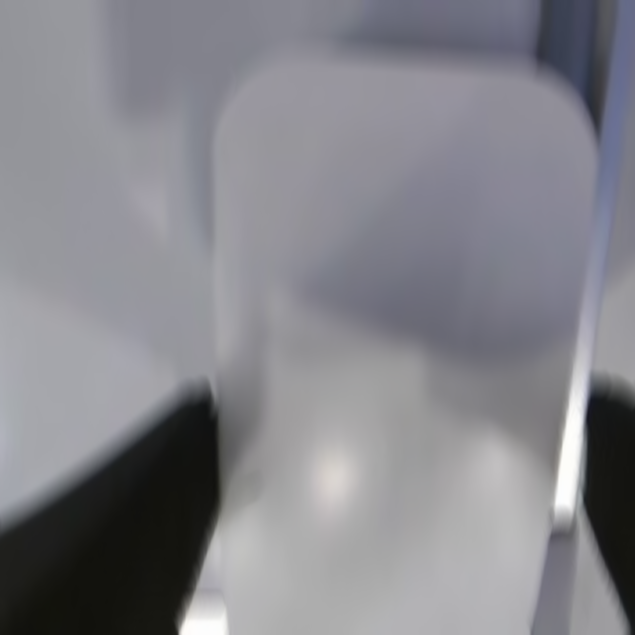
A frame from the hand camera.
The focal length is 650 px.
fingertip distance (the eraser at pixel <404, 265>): 3 centimeters
